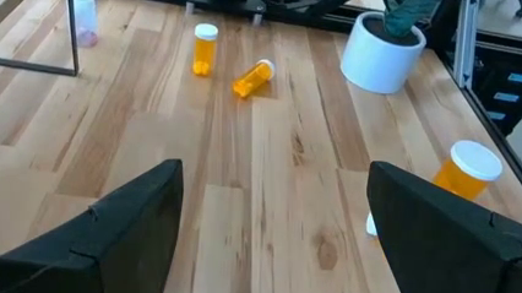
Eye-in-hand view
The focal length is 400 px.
1. Would a 40 centimeters advance of the gripper push its fingertips past the spot where they're even with the white cap near (474, 158)?
Yes.
2. Compared to the bottle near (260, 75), is the white cap near (474, 158) more to the left or to the right in this photo?
right
3. Advancing 80 centimeters: do the gripper fingertips pass the bottle?
Yes.
4. Compared to the bottle, is the white cap near (474, 158) down or up on screen?
down
